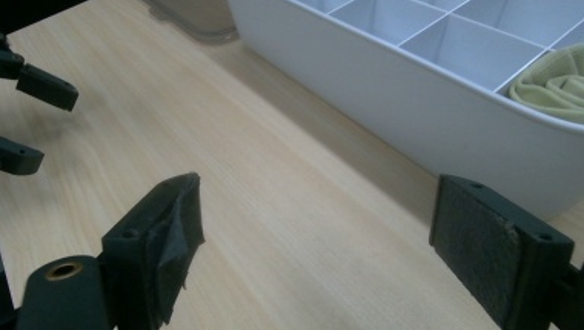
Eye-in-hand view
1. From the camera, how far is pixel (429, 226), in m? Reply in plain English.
The distance from the camera to pixel (429, 226) is 0.19 m.
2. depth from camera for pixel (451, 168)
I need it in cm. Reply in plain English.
The range from the camera to pixel (451, 168) is 19 cm.
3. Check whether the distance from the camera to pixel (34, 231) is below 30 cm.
Yep.
